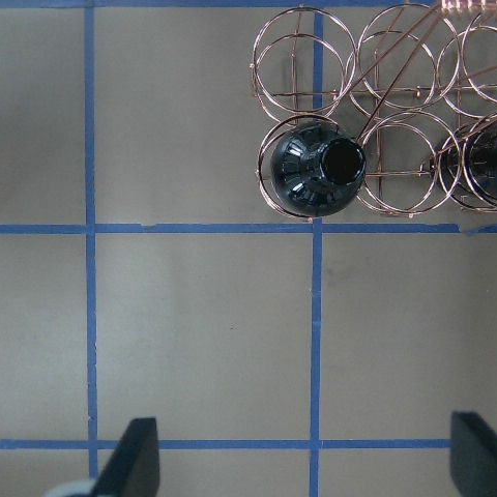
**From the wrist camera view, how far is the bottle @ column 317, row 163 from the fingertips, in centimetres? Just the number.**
15.3

